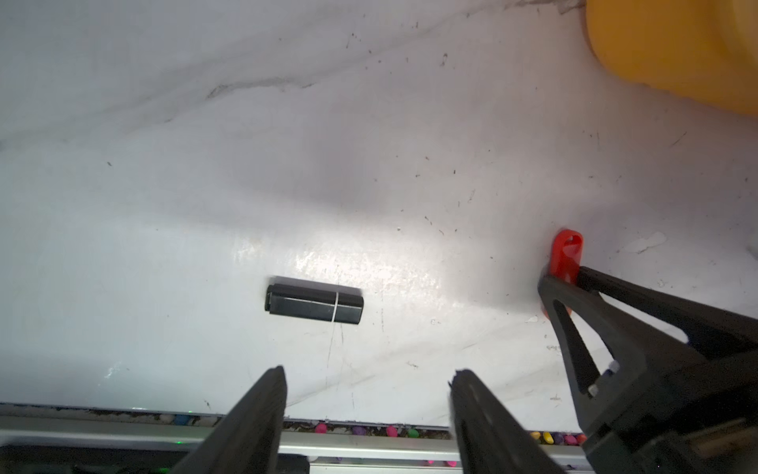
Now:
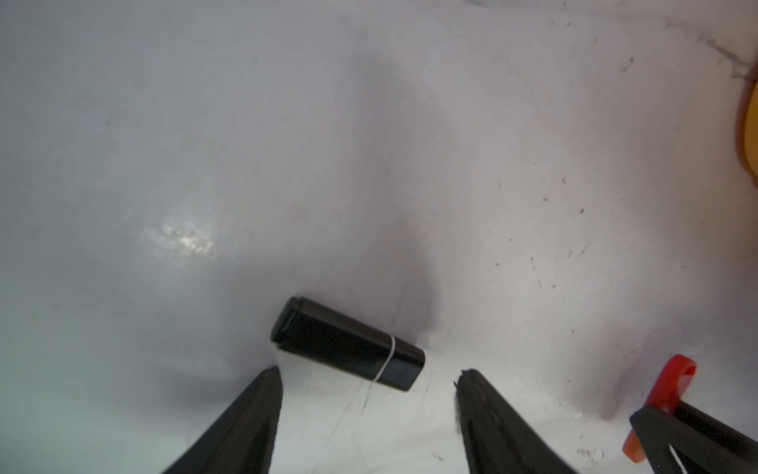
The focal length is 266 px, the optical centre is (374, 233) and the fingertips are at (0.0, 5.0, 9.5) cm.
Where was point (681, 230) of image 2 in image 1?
[569, 149]
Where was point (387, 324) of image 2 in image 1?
[335, 285]
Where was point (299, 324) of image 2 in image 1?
[275, 298]
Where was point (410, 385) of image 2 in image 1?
[359, 320]
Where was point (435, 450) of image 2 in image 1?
[408, 361]
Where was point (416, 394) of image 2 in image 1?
[375, 325]
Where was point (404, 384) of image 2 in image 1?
[354, 320]
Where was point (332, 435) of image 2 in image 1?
[329, 358]
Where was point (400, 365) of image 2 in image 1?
[346, 309]
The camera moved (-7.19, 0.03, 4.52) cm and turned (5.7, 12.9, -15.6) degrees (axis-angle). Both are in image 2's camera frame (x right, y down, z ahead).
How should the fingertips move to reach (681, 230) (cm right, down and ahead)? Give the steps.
Match in image 1: (569, 149)
Lens distortion: small
With the camera's turn undone = (569, 149) rotated by (-5.7, -12.9, 15.6) degrees = (496, 226)
Disparity in x = 496 - 681 = -185 px
Pixels from centre = 496 - 374 = 122 px
Depth = (focal length × move right - pixels from centre × move ahead) / disparity = (266 × (-7.19) - 122 × 4.52) / (-185) = (-1912.54 - 551.44) / (-185) = -2463.98 / (-185) = 13.3 cm
Right of the camera = (x - centre x) × depth / focal length = (681 - 374) × 13.3 / 266 = 15.4 cm
Down from the camera = (y - centre y) × depth / focal length = (230 - 233) × 13.3 / 266 = -0.2 cm
Offset = (right, down, depth) - fingertips = (15.4, -0.2, 13.3) - (0.0, 5.0, 9.5) = (15.4, -5.2, 3.8) cm
Would the fingertips close on that exact spot? no
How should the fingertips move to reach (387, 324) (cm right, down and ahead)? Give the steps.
Match in image 1: (335, 285)
Lens distortion: small
With the camera's turn undone = (335, 285) rotated by (-5.7, -12.9, 15.6) degrees = (252, 295)
Disparity in x = 252 - 387 = -135 px
Pixels from centre = 252 - 374 = -122 px
Depth = (focal length × move right - pixels from centre × move ahead) / disparity = (266 × (-7.19) - (-122) × 4.52) / (-135) = (-1912.54 - (-551.44)) / (-135) = -1361.1 / (-135) = 10.1 cm
Right of the camera ≈ 0.5 cm
Down from the camera ≈ 3.2 cm
Offset = (right, down, depth) - fingertips = (0.5, 3.2, 10.1) - (0.0, 5.0, 9.5) = (0.5, -1.8, 0.6) cm
Would the fingertips close on that exact spot? maybe
